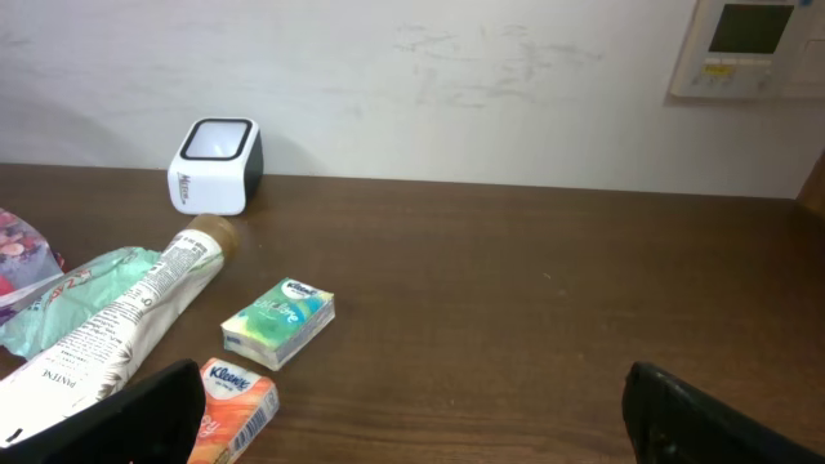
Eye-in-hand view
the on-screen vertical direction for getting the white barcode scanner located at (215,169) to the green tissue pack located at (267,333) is down
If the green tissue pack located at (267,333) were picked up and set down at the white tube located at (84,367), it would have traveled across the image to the left.
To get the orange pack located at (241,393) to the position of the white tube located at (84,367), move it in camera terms 10.2 centimeters left, 1.5 centimeters up and 0.3 centimeters forward.
